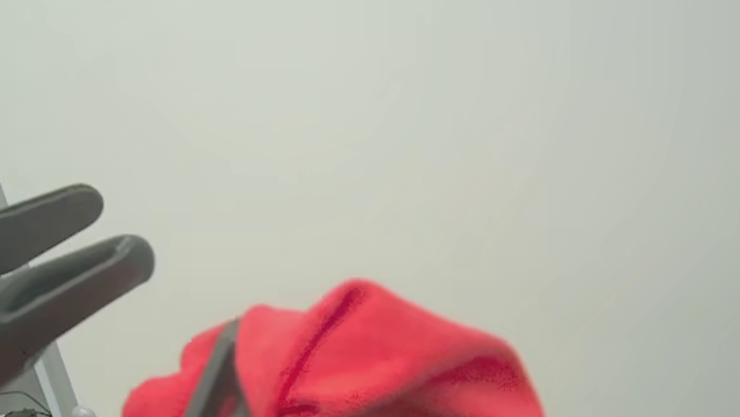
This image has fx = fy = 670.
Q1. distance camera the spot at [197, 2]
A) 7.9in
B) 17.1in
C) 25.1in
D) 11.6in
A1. C) 25.1in

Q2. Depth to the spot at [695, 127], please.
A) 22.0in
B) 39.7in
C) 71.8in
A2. A) 22.0in

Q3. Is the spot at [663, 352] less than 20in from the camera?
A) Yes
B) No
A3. B) No

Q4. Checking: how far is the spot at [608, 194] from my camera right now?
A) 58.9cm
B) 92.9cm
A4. A) 58.9cm

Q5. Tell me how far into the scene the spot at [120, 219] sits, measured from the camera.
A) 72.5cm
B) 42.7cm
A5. A) 72.5cm

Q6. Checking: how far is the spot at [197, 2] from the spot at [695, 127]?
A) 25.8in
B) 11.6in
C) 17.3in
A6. C) 17.3in

